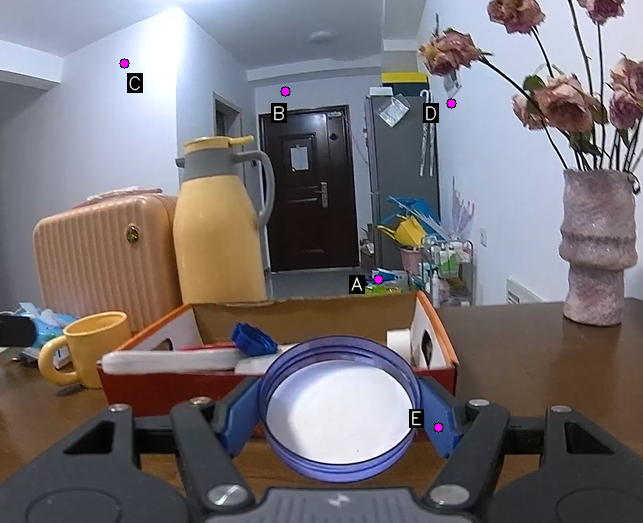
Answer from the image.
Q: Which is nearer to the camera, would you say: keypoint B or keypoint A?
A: keypoint A
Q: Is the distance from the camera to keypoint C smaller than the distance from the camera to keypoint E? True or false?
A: false
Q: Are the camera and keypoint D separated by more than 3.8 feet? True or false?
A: true
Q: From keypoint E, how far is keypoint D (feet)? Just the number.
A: 8.3
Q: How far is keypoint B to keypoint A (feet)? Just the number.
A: 9.9
